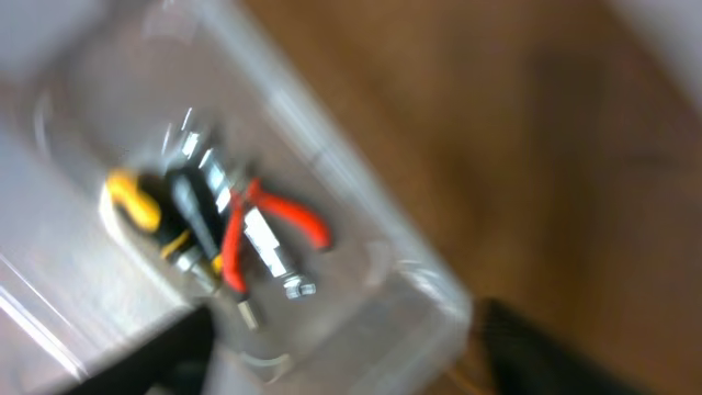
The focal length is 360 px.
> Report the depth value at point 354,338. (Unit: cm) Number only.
31.3
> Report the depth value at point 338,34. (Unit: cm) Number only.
29.8
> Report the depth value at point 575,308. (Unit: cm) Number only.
33.6
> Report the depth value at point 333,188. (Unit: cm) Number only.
30.1
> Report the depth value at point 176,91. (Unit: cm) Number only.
28.2
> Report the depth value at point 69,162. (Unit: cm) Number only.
27.7
